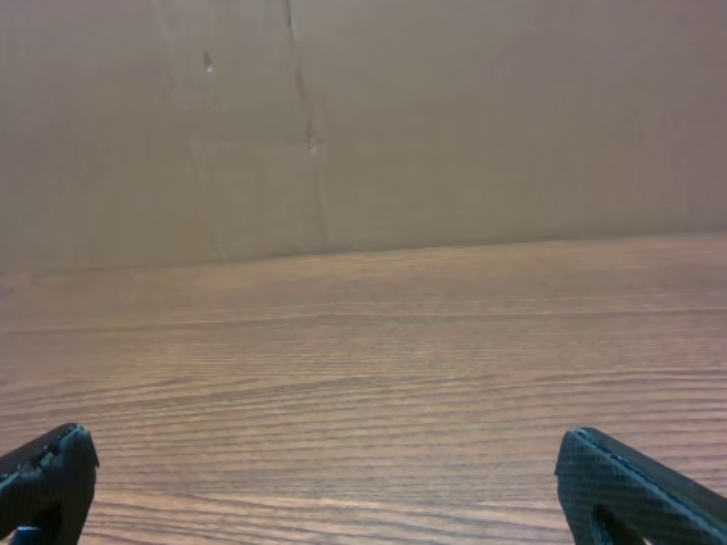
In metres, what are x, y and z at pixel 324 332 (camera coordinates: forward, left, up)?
(0.482, 0.039, -0.058)

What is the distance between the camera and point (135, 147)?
594 millimetres

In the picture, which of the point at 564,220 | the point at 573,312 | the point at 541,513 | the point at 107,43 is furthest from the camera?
the point at 564,220

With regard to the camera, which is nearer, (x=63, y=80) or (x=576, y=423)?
(x=576, y=423)

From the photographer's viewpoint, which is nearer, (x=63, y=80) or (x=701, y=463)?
(x=701, y=463)

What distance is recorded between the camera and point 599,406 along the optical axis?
362 mm

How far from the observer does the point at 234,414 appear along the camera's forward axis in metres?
0.384

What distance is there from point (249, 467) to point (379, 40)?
0.448 metres

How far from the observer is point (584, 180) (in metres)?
0.602

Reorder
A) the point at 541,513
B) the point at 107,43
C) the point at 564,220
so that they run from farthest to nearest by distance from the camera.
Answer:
the point at 564,220
the point at 107,43
the point at 541,513

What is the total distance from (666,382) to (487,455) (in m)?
0.154

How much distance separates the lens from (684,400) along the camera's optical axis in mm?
360

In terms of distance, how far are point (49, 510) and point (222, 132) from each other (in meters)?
0.563

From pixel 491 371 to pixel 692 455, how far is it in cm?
13.8

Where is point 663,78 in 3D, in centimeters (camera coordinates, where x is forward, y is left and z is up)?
(55.1, -32.0, 20.8)

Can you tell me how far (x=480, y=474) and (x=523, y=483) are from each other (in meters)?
0.025

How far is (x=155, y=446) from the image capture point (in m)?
0.359

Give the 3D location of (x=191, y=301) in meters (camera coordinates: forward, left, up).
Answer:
(0.566, 0.202, -0.034)

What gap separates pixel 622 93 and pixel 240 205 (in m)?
0.459

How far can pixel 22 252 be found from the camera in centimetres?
67.6

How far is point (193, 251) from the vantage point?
661mm

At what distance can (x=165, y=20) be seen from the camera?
52.7 cm

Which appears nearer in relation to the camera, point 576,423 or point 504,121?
point 576,423
